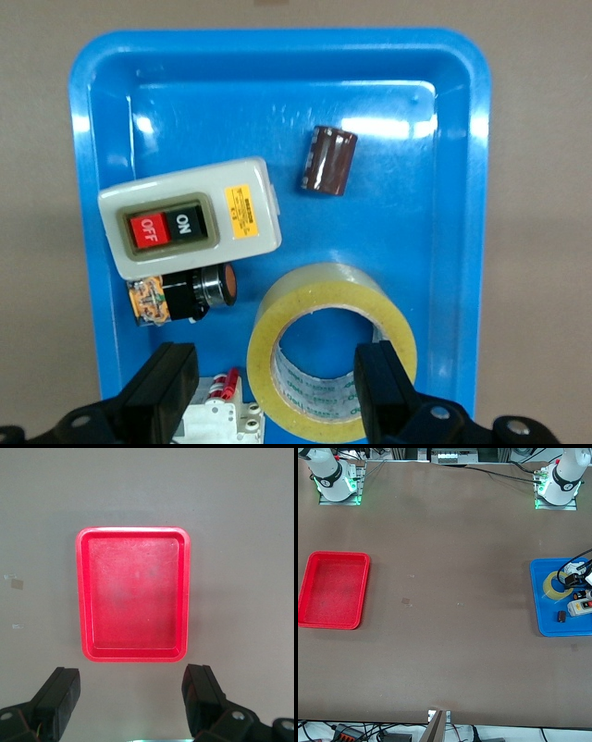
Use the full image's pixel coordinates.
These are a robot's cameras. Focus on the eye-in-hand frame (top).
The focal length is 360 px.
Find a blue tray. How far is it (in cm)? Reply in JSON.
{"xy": [444, 185], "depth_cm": 25.3}
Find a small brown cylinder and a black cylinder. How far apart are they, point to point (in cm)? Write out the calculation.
Small brown cylinder: pixel (328, 160), depth ≈ 23.3 cm
Black cylinder: pixel (199, 289), depth ≈ 23.6 cm
Gap across the image ≈ 12.0 cm
Depth gap = 23.6 - 23.3 = 0.3 cm
Straight-line distance = √(gap across the image² + depth gap²) = √(12.0² + 0.3²) = 12.0 cm
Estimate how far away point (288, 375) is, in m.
0.260
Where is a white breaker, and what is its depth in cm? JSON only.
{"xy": [218, 416], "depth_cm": 24.6}
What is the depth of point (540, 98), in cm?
25.6
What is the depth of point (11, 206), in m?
0.253
